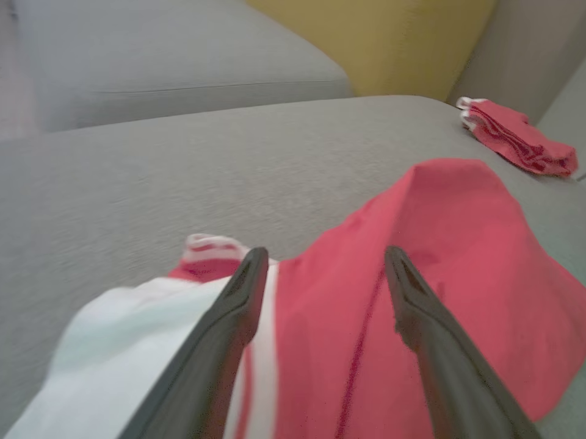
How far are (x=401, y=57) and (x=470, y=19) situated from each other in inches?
7.65

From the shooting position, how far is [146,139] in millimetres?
277

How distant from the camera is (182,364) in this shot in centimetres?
6.5

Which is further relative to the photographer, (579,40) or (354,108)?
(579,40)

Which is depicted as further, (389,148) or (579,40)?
(579,40)

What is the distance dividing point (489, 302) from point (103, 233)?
243 mm

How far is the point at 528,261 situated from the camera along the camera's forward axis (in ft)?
0.661

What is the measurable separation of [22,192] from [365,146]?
29.0cm

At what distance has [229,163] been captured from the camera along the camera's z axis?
0.858ft

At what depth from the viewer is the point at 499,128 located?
38.7cm

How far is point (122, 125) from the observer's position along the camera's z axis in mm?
295

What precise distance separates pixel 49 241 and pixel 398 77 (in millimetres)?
693

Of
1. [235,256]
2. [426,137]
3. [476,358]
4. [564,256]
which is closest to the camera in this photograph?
[476,358]

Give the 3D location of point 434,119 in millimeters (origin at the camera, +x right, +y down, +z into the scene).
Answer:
(222, -158, 450)

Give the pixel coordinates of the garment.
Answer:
[422,262]

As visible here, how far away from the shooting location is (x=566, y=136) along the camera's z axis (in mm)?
792

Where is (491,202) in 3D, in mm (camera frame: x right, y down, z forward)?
(167, -15, 235)

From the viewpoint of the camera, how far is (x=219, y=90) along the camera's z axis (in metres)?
0.494
